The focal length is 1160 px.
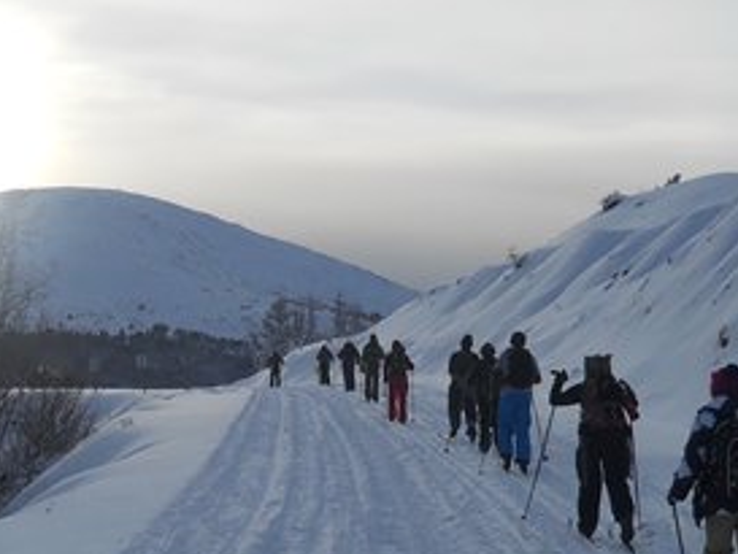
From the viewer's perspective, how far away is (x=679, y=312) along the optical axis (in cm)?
3884

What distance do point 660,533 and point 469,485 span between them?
3.90 meters

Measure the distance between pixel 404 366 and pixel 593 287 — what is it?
32031mm

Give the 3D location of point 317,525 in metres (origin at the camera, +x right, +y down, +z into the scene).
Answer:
(-0.55, 2.68, 12.34)

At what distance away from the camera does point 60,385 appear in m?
32.8

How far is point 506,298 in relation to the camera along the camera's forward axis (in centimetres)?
6747

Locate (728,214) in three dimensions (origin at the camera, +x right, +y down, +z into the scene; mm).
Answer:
(14420, -2477, 46504)

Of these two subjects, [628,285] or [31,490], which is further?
[628,285]

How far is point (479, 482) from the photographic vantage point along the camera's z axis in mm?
15686

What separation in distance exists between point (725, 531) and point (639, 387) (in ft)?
85.1

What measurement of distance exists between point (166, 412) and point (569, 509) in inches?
802

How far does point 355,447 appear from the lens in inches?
792

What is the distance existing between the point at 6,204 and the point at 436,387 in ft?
48.2

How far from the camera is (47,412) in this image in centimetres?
3130

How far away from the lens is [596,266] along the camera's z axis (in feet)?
198

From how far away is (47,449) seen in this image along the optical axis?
31134mm

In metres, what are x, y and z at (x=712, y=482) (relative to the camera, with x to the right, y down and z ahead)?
(2.32, 1.39, 7.77)

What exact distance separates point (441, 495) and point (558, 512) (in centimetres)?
180

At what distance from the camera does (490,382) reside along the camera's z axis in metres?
18.8
